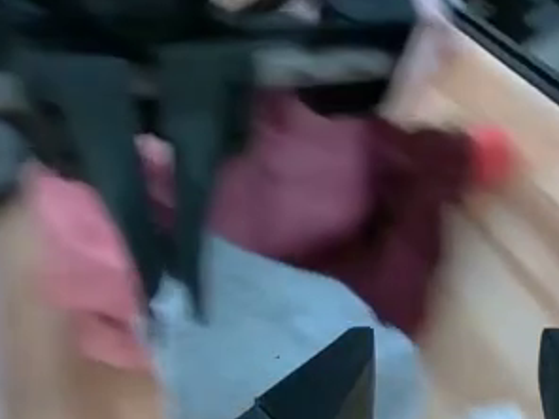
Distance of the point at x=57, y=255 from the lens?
15.8 in from the camera.
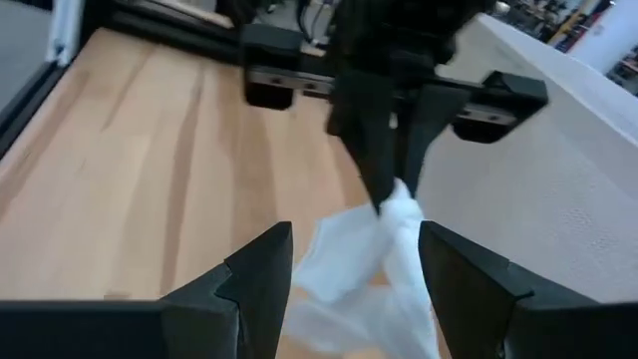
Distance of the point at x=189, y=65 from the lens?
18.2 in from the camera.
